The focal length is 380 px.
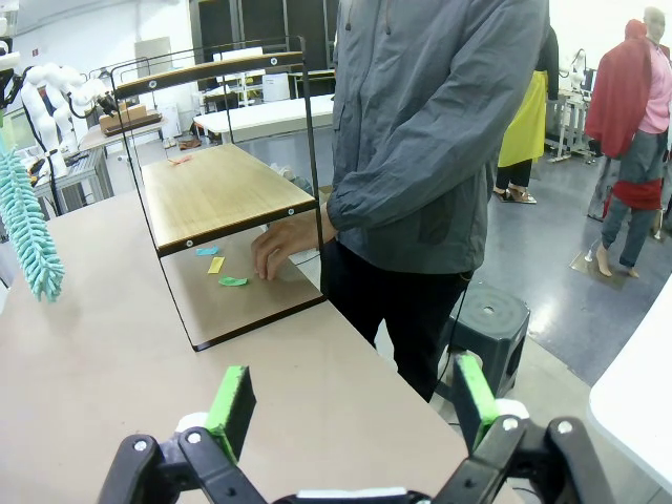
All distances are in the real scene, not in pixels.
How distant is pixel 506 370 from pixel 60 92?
9.070 feet

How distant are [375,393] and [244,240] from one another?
43.9 centimetres

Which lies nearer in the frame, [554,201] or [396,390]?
[396,390]

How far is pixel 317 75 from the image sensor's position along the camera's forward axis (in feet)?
21.505

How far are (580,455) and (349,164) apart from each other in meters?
0.620

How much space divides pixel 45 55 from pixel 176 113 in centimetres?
258.2

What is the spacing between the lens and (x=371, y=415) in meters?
0.387

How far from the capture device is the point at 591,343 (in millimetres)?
1402

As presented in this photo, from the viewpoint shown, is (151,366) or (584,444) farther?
(151,366)

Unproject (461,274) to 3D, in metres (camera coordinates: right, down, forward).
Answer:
(0.221, 0.022, 0.644)

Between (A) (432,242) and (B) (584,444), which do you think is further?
(A) (432,242)

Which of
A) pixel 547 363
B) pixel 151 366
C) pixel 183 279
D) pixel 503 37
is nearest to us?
pixel 503 37

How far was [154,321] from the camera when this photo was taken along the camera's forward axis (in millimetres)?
533

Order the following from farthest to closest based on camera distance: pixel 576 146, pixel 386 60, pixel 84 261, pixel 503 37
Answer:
pixel 576 146, pixel 84 261, pixel 386 60, pixel 503 37

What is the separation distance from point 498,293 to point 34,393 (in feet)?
4.222

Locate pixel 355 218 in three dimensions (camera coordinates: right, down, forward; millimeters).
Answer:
(25, -56, 490)

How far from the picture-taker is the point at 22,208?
47.2cm

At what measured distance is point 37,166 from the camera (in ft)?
6.214

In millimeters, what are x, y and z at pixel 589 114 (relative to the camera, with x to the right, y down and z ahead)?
(1355, -789, 1597)

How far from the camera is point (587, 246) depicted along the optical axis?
2.069m

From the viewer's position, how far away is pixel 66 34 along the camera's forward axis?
395.8cm

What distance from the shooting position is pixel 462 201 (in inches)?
21.19

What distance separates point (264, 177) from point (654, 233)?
2938mm
